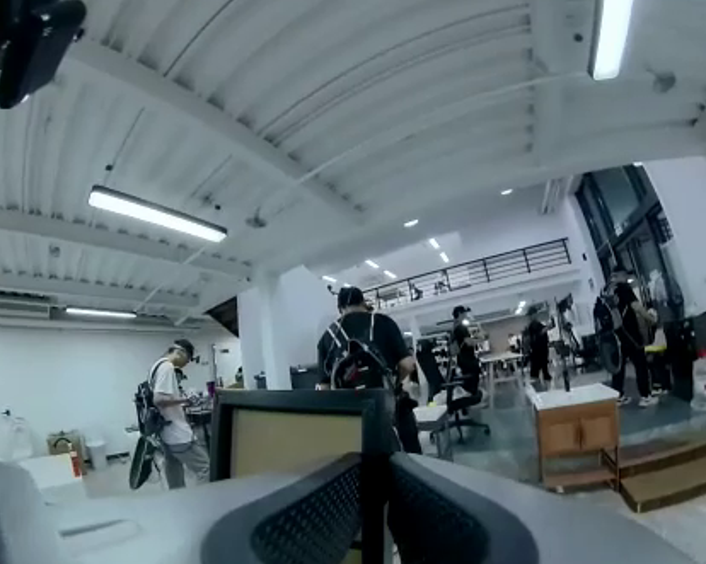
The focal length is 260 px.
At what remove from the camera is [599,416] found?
1.122 meters

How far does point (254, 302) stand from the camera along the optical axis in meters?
3.868

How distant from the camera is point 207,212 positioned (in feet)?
8.176

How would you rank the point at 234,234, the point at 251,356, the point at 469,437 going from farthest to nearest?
the point at 251,356 → the point at 234,234 → the point at 469,437

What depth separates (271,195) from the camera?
2.447 metres

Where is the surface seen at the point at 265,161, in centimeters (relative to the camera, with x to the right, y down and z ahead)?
(-62.4, -86.9, 179.2)

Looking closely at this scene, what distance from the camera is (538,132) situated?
1.731m

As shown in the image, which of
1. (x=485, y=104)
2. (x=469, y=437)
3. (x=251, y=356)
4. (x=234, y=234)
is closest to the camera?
(x=485, y=104)

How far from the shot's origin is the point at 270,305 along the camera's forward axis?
11.272ft

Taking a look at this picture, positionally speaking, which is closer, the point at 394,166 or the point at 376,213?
the point at 394,166

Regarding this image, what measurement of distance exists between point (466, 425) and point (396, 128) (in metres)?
2.837

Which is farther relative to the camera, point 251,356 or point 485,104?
point 251,356

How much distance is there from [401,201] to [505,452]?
2.611 metres

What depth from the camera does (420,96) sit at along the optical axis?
159.3 centimetres

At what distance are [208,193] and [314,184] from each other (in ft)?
3.182

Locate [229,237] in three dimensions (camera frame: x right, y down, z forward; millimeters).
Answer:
(-1472, -560, 3026)

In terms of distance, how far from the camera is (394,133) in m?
1.734

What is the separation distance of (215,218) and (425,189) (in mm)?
2156

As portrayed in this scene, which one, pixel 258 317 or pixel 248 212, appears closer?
pixel 248 212

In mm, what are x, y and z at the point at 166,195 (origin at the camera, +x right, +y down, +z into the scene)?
(-1681, -840, 2116)

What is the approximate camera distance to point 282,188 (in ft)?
7.782

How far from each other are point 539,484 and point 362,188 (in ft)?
10.468

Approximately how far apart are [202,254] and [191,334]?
2.670 m
